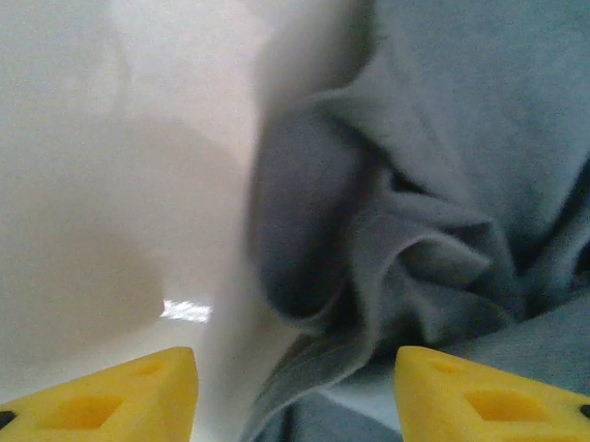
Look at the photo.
Prompt: dist the point at (498, 235) to the point at (442, 342)? Give it in m.
Response: ~0.035 meters

Prompt: In this picture, how far from the camera is the point at (498, 235)? Give it in m.
Response: ~0.112 meters

Prompt: camera to the point at (9, 212) distance pls
Give it in m.
Response: ~0.074 meters

Prompt: Distance of the point at (442, 342) from the lens? Give it in m.
Response: ~0.099 meters

Prompt: Which of the point at (227, 49) and the point at (248, 352) is at the greater distance from the camera?
Response: the point at (248, 352)

